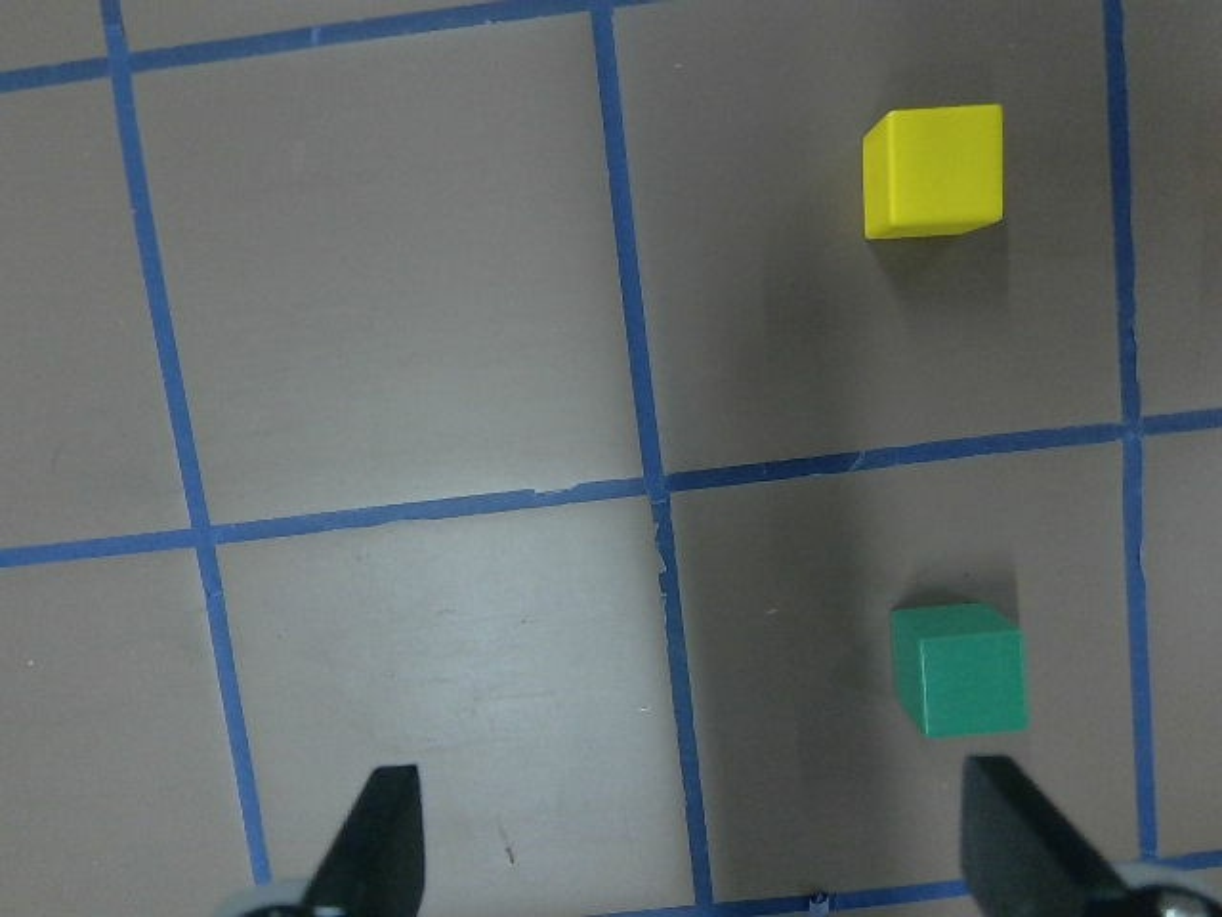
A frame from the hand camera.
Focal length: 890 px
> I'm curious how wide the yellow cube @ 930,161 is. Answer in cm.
6.1 cm
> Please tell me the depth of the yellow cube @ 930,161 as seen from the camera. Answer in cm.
38.4 cm
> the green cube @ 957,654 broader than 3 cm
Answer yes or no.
yes
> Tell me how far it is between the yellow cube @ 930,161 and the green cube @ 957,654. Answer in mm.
223 mm
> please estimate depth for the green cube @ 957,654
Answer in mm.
413 mm
